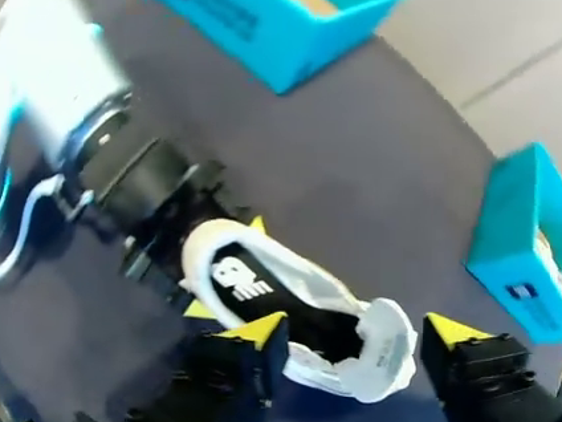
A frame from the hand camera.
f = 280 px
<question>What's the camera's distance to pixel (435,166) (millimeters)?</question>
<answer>The camera is separated from pixel (435,166) by 443 mm.</answer>
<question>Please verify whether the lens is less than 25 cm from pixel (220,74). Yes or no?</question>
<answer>No.</answer>
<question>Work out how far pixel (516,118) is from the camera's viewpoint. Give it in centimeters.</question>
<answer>Pixel (516,118) sits 122.9 cm from the camera.</answer>
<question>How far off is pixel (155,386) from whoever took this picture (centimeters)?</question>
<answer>Along the camera's viewing axis, pixel (155,386) is 24.2 cm out.</answer>
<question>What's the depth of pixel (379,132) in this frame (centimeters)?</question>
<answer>The camera sees pixel (379,132) at a depth of 42.3 cm.</answer>
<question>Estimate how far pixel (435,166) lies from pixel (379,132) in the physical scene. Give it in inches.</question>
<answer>In the real scene, pixel (379,132) and pixel (435,166) are separated by 5.0 in, point to point.</answer>
